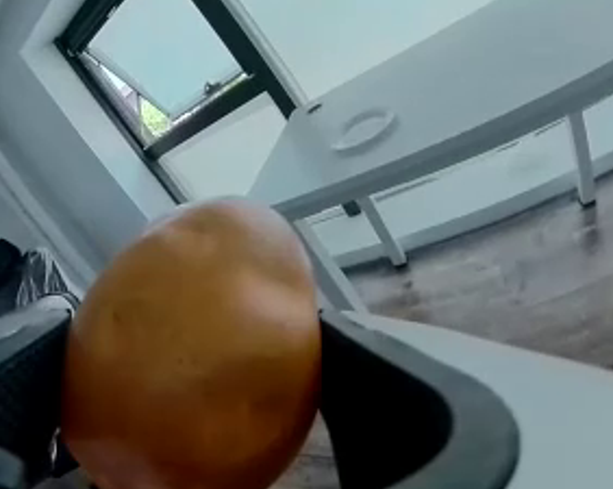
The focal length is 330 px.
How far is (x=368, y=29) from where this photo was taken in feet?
3.913

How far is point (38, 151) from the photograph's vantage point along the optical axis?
1484 mm

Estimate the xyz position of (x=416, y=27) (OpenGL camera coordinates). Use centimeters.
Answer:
(49.5, 80.9, -116.8)

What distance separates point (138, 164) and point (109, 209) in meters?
0.337

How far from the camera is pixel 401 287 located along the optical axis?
4.427 ft

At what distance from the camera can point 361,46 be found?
4.092 ft

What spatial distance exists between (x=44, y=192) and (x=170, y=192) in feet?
2.926

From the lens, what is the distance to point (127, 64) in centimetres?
141.4

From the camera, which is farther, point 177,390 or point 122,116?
point 122,116

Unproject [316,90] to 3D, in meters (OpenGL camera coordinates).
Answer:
(0.075, 0.678, -1.407)

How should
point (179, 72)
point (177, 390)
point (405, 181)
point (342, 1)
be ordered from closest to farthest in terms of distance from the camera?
1. point (177, 390)
2. point (405, 181)
3. point (342, 1)
4. point (179, 72)

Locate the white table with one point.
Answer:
[533, 61]

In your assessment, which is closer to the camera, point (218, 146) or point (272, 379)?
point (272, 379)

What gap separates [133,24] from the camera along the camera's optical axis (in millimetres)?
1242

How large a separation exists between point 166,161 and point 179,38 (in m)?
0.754

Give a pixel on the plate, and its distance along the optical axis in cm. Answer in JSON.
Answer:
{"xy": [366, 127], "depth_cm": 69.6}

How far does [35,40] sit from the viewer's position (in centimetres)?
104.1

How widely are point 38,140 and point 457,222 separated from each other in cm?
219.7

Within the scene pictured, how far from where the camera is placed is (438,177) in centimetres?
159.1

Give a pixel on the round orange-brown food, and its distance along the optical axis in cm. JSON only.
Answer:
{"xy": [190, 359], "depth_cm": 8.1}
